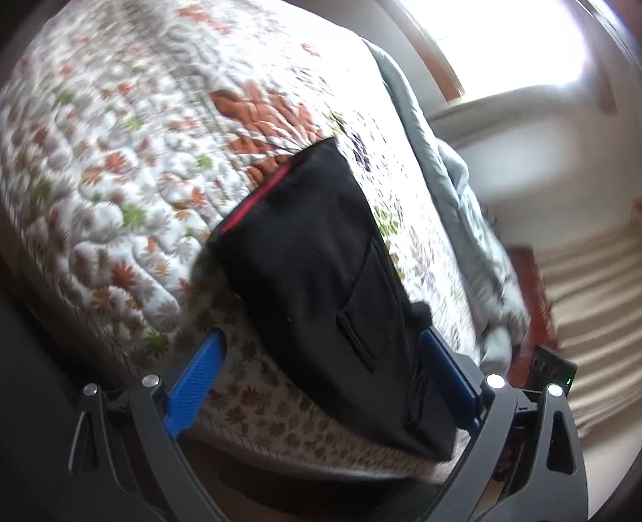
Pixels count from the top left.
Check the photo: how much farther is the point at (522, 226) than the point at (349, 337)? Round it.
Around 1.69 meters, I think.

What is the Euclidean distance between the point at (489, 110) and the point at (153, 158)? Round it.
About 2.19 meters, straight-line.

whats closer to the camera the point at (384, 429) or the point at (140, 165)
I'd say the point at (140, 165).

Give me the depth of the point at (153, 158). Round it.
Somewhere near 0.11 meters.

Which one's nearer, the point at (489, 110) or the point at (309, 357)?
The point at (309, 357) is nearer.

